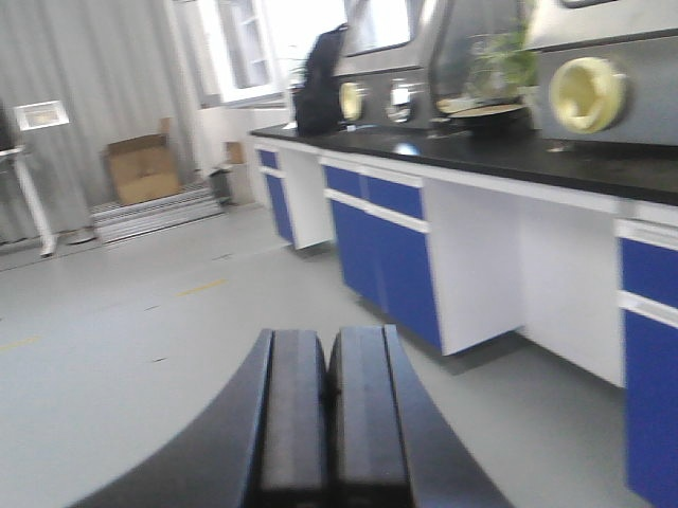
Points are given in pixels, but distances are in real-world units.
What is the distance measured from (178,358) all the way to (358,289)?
0.800 meters

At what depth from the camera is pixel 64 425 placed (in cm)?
181.6

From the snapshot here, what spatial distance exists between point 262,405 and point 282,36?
314.7 centimetres

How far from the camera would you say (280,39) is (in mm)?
3016

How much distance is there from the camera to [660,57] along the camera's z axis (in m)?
0.911

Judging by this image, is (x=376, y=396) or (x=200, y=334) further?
(x=200, y=334)

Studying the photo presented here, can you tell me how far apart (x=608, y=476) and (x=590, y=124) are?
2.682ft

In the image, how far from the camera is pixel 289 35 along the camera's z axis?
9.926ft

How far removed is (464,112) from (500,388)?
0.850 metres

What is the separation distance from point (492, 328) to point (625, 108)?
92.4cm

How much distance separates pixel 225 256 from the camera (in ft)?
10.949

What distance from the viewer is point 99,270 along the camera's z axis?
3.492 meters

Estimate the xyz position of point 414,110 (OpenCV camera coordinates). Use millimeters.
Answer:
(288, -400, 1734)

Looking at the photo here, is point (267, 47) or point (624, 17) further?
point (267, 47)

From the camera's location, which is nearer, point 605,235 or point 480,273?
point 605,235

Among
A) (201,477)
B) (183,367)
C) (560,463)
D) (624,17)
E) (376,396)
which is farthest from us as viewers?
(183,367)

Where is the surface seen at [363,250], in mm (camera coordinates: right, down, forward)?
(146, 75, 2087)

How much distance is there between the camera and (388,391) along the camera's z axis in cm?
9.6

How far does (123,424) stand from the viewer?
1762mm

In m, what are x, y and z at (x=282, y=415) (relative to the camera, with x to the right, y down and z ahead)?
(-0.008, 0.032, 0.090)

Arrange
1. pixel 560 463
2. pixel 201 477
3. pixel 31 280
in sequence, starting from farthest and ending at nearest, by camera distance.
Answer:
pixel 31 280 → pixel 560 463 → pixel 201 477

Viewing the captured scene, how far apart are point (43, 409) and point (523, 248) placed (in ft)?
5.855

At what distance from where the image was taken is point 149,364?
7.012 feet
